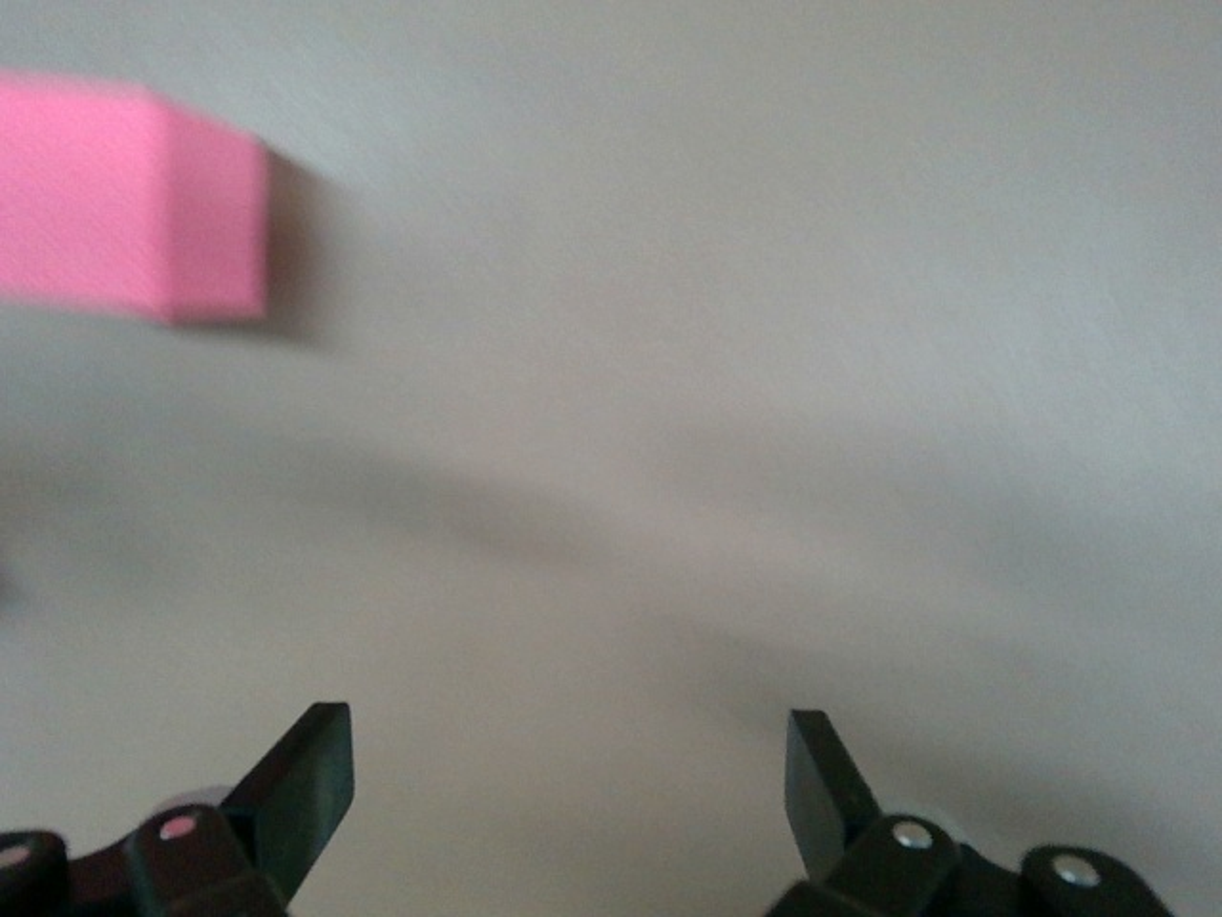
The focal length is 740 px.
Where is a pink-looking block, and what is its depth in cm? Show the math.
Position in the image: (125, 195)
Edges: (118, 310), (146, 90)
Span in pixels = √((146 - 118)² + (310 - 90)²) = 222 px
True span ≈ 6.2 cm
Distance = focal length × true span / span in pixels = 740 × 6.2 / 222 = 20.7 cm
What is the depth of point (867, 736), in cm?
30.3
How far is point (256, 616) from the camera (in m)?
0.298
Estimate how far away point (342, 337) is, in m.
0.274
